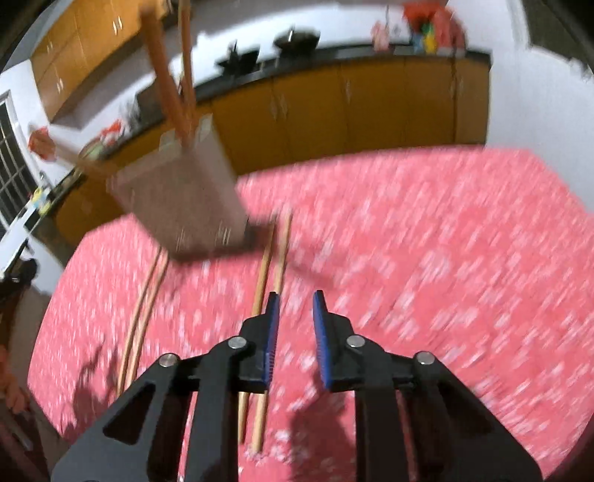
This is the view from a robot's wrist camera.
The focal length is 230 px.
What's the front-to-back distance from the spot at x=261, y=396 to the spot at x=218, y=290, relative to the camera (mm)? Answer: 86
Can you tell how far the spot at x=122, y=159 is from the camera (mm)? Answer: 1234
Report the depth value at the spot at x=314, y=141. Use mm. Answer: 1320
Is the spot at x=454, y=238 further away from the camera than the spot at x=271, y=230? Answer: No.
